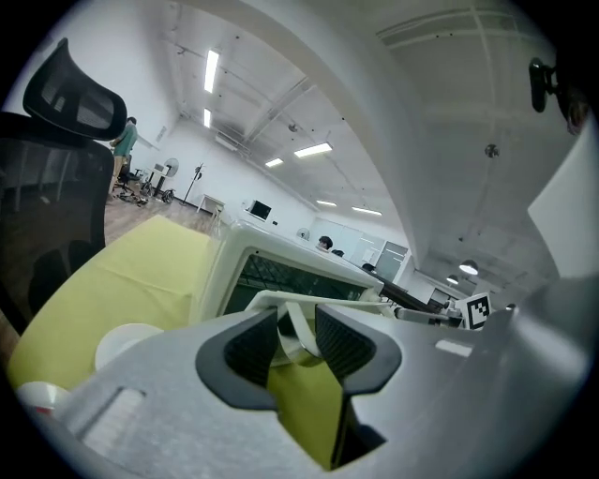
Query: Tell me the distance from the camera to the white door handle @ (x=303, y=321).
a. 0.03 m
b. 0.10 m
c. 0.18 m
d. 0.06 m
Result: b.
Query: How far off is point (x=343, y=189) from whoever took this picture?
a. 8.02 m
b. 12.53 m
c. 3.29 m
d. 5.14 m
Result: d.
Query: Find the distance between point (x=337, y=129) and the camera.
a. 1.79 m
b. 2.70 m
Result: b.
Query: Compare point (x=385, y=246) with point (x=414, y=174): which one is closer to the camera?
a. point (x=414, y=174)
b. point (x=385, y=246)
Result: a.
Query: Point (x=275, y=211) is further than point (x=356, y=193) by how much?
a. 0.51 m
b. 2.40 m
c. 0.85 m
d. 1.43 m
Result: c.
